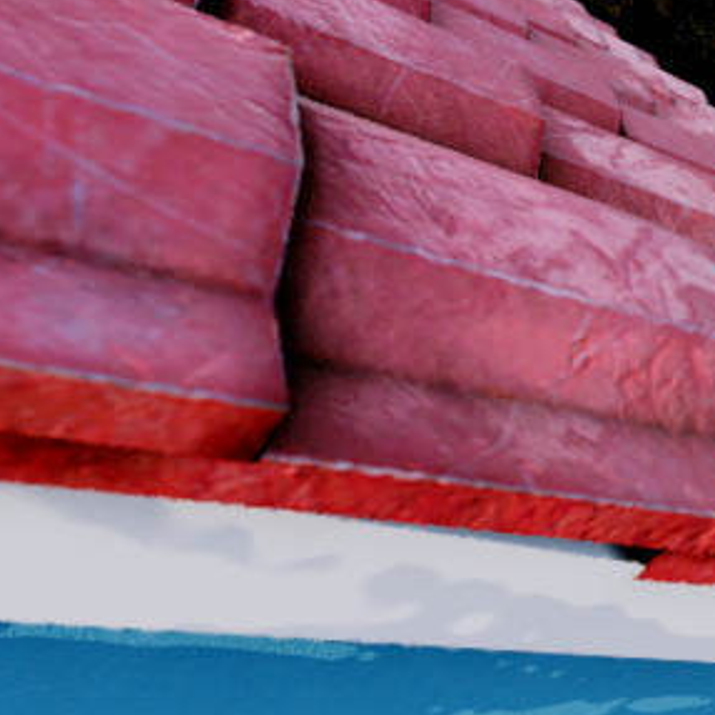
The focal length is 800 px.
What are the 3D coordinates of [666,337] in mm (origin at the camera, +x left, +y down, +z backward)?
(-266, -14, -681)

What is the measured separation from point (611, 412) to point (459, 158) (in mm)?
267

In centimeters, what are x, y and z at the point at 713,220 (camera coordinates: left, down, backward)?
(-59, -22, -133)

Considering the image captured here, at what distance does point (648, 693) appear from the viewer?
58.8 inches

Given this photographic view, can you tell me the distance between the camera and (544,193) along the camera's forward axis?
733 millimetres

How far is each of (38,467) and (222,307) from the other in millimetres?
137

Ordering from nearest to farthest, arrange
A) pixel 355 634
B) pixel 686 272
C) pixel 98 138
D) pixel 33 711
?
pixel 98 138
pixel 355 634
pixel 686 272
pixel 33 711

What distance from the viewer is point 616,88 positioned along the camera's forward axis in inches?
94.3

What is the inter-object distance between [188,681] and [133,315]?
0.82 metres

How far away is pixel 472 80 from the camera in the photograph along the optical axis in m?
1.14

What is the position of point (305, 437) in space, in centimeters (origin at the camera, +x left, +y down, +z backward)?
(3, 5, -48)

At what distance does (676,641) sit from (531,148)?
2.30 ft

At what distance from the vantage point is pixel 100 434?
42cm

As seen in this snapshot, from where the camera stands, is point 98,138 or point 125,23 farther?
point 125,23

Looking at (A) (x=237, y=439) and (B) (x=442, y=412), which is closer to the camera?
(A) (x=237, y=439)

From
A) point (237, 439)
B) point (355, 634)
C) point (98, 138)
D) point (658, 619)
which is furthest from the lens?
point (658, 619)

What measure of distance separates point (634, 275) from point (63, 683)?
881mm

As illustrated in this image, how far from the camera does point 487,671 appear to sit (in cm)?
129

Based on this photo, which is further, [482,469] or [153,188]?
[482,469]

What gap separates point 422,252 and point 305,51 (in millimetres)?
529

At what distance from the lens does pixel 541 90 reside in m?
1.73

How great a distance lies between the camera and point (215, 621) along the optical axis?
0.55 meters

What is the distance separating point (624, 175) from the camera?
1271mm
